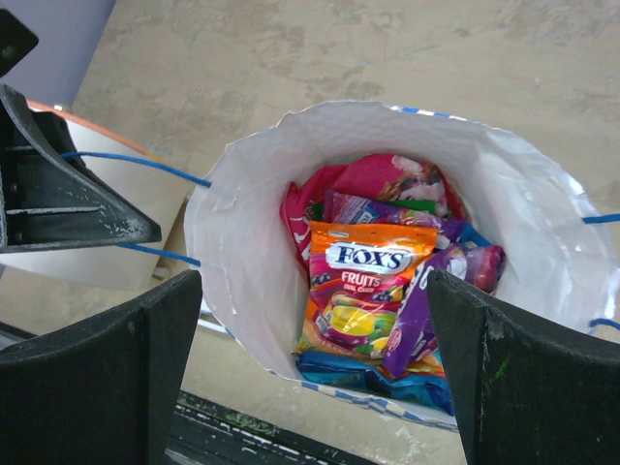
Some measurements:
(1) Check which of the spot at column 72, row 378 and the spot at column 100, row 46 is farther from the camera. Use a full sentence.
Solution: Comparing how far the spot at column 72, row 378 and the spot at column 100, row 46 are from the camera, the farther is the spot at column 100, row 46.
(2) Which of the two, the spot at column 85, row 376 or the spot at column 341, row 61, is further from the camera? Use a full sentence.
Solution: Between the spot at column 85, row 376 and the spot at column 341, row 61, the more distant from the lens is the spot at column 341, row 61.
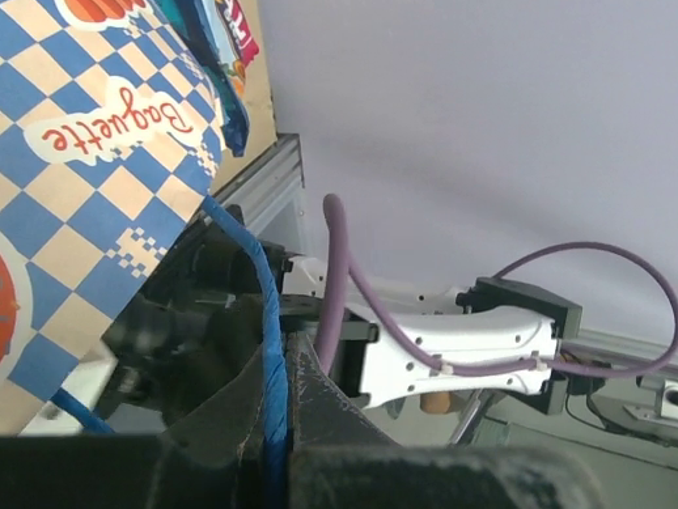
(3) Check which of the spot at column 211, row 266 and the spot at column 419, row 128 is farther from the camera. Use a full sentence.
Solution: Comparing how far the spot at column 211, row 266 and the spot at column 419, row 128 are from the camera, the farther is the spot at column 419, row 128.
(4) Which of the two, the spot at column 420, row 59 or the spot at column 309, row 412, is further from the camera? Use a full sentence.
Solution: Between the spot at column 420, row 59 and the spot at column 309, row 412, the more distant from the lens is the spot at column 420, row 59.
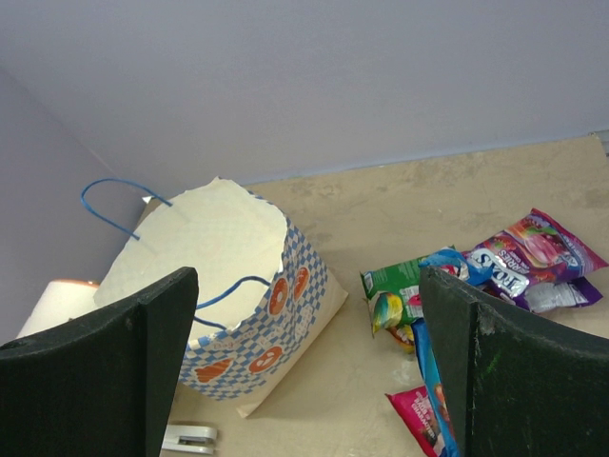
(5) Check which of the spot at column 109, row 137 and the spot at column 228, row 84 is farther from the camera. Use a full sentence.
Solution: Comparing how far the spot at column 109, row 137 and the spot at column 228, row 84 are from the camera, the farther is the spot at column 109, row 137.
(6) Which of the two, the spot at column 173, row 52 or the spot at column 364, row 152, is further from the camera? Use a full sentence.
Solution: Between the spot at column 173, row 52 and the spot at column 364, row 152, the more distant from the lens is the spot at column 364, row 152.
